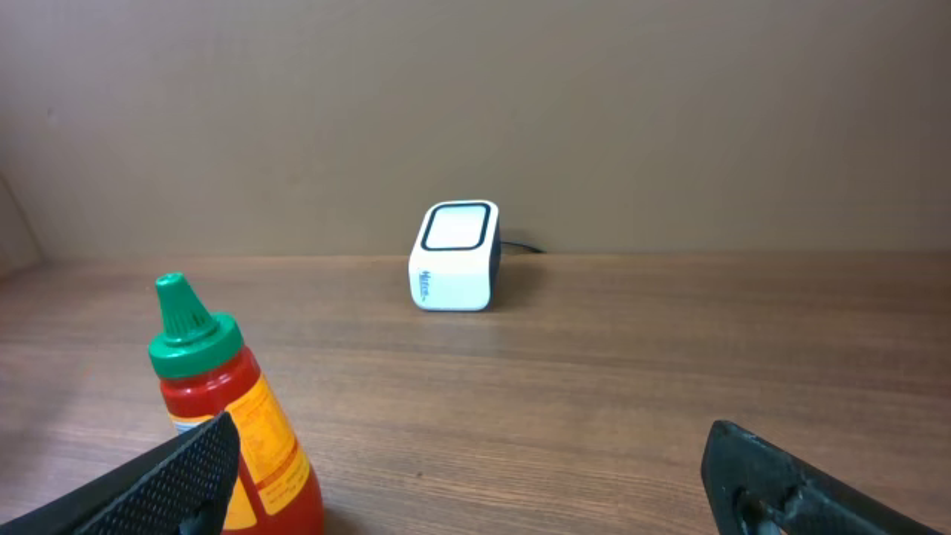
Horizontal centring requires the bottle located at column 213, row 381 to move toward the right.
versus the white cube scanner located at column 456, row 250, the bottle located at column 213, row 381 in camera depth: closer
Relative to the gripper, the white cube scanner located at column 456, row 250 is on the left.
Vertical direction in the photo, the white cube scanner located at column 456, row 250 to the bottle located at column 213, row 381: down.
